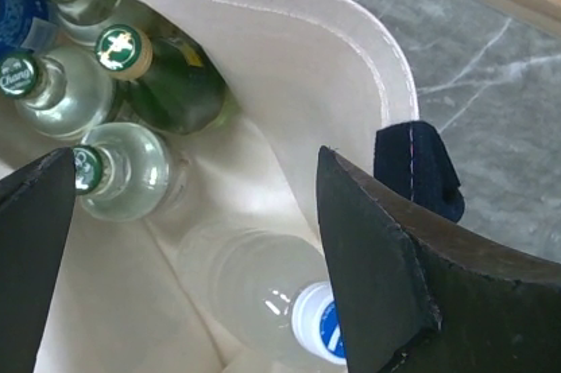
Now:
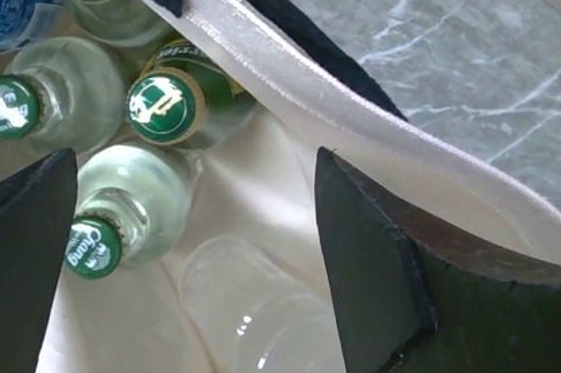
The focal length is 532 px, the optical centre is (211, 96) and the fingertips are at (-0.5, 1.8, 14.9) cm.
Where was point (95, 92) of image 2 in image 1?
[82, 76]
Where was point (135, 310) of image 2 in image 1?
[135, 286]
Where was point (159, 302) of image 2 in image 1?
[159, 283]
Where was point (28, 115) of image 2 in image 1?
[31, 77]
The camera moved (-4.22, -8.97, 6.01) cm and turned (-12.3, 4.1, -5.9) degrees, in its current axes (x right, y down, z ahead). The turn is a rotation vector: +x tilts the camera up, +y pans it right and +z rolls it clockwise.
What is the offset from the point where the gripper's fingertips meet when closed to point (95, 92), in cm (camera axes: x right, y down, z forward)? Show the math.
Same point in image 1: (82, 76)
Lens distortion: small
Without the rotation = (82, 76) rotated by (12.3, -4.1, 5.9) degrees = (45, -59)
Parallax in y = -59 - 92 = -151 px
Pixels from centre = -59 - 96 = -155 px
Depth = (focal length * move down - pixels from centre * move ahead) / parallax = (532 * (-8.97) - (-155) * 6.01) / (-151) = (-4772.04 - (-931.55)) / (-151) = -3840.49 / (-151) = 25.4 cm
Right of the camera = (x - centre x) * depth / focal length = (95 - 211) * 25.4 / 532 = -5.5 cm
Down from the camera = (y - centre y) * depth / focal length = (92 - 96) * 25.4 / 532 = -0.2 cm
Offset = (right, down, depth) - fingertips = (-5.5, -0.2, 25.4) - (-0.5, 1.8, 14.9) = (-5.0, -2.0, 10.5) cm
Would closing now pinch that exact spot? no
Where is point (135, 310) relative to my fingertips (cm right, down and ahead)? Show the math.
Same point in image 1: (135, 286)
Lens distortion: small
Without the rotation = (135, 286) rotated by (12.3, -4.1, 5.9) degrees = (88, 156)
Parallax in y = 156 - 310 = -154 px
Pixels from centre = 156 - 96 = 60 px
Depth = (focal length * move down - pixels from centre * move ahead) / parallax = (532 * (-8.97) - 60 * 6.01) / (-154) = (-4772.04 - 360.6) / (-154) = -5132.64 / (-154) = 33.3 cm
Right of the camera = (x - centre x) * depth / focal length = (135 - 211) * 33.3 / 532 = -4.8 cm
Down from the camera = (y - centre y) * depth / focal length = (310 - 96) * 33.3 / 532 = 13.4 cm
Offset = (right, down, depth) - fingertips = (-4.8, 13.4, 33.3) - (-0.5, 1.8, 14.9) = (-4.3, 11.6, 18.4) cm
Would closing now pinch that exact spot? no
